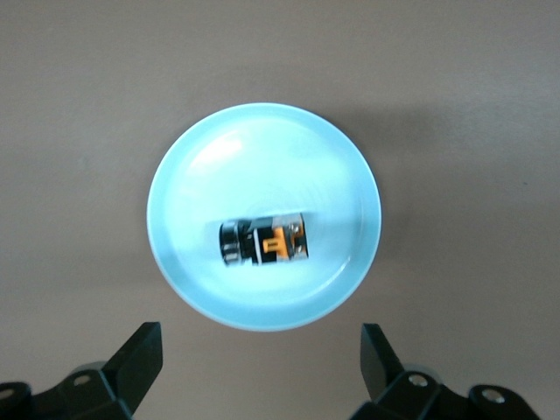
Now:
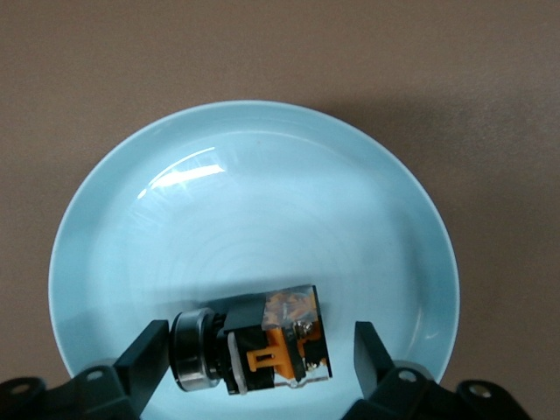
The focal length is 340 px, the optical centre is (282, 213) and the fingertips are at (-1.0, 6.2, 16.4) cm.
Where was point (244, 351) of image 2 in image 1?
[261, 240]
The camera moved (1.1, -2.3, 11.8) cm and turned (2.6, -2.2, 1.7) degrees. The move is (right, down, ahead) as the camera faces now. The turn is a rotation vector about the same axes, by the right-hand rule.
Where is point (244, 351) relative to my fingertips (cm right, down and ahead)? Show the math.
Match in image 1: (261, 240)
Lens distortion: small
Corrected for the turn = (261, 240) rotated by (-2.6, 2.2, -1.7) degrees = (275, 256)
Shift in y = 256 - 351 = -95 px
Pixels from centre = 256 - 213 = 43 px
Depth = (focal length · move down - pixels from centre · move ahead) / shift = (340 · (-2.3) - 43 · 11.8) / (-95) = (-782 - 507.4) / (-95) = -1289.4 / (-95) = 13.6 cm
Right of the camera = (x - centre x) · depth / focal length = (244 - 282) · 13.6 / 340 = -1.5 cm
Down from the camera = (y - centre y) · depth / focal length = (351 - 213) · 13.6 / 340 = 5.5 cm
From the fingertips = (right, down, depth) - fingertips = (-1.5, 5.5, 13.6) - (-1.0, 6.2, 16.4) = (-0.5, -0.7, -2.8) cm
Between the fingers? maybe
